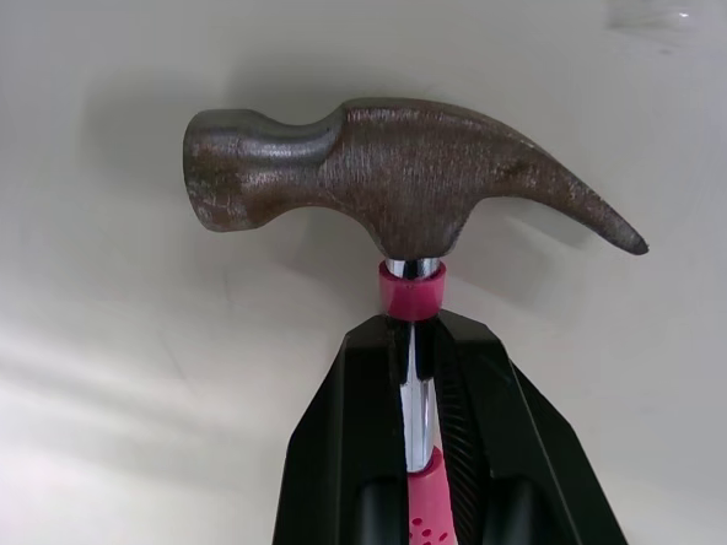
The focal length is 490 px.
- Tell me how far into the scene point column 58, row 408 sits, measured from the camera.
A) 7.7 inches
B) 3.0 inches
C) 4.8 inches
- C)
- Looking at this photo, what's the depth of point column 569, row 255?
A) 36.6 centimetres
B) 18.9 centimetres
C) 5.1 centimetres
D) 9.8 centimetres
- D)
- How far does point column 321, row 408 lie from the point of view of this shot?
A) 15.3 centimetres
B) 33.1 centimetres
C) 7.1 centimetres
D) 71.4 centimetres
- C)
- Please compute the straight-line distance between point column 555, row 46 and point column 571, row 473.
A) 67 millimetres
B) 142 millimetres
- A)
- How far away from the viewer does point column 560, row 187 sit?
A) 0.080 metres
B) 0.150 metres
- A)
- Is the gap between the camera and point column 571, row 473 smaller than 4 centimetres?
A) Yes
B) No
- B)
